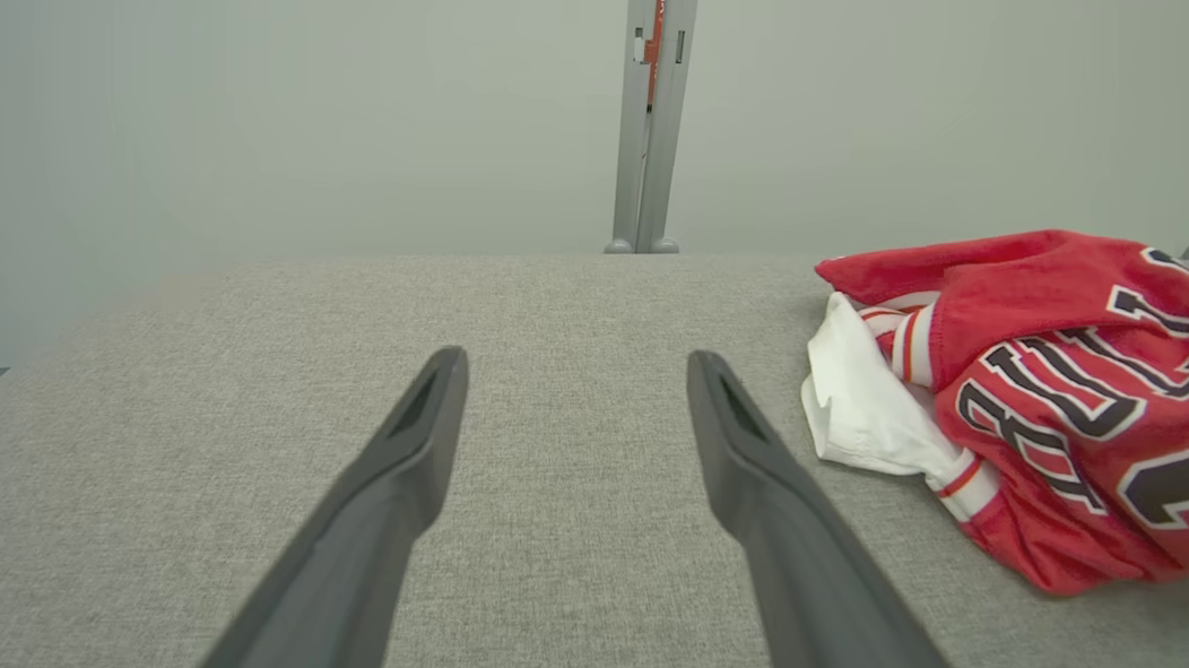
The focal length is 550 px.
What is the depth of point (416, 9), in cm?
60.1
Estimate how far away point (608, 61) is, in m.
0.65
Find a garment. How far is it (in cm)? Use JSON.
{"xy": [1094, 359], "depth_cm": 20.0}
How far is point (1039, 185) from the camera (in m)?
0.79
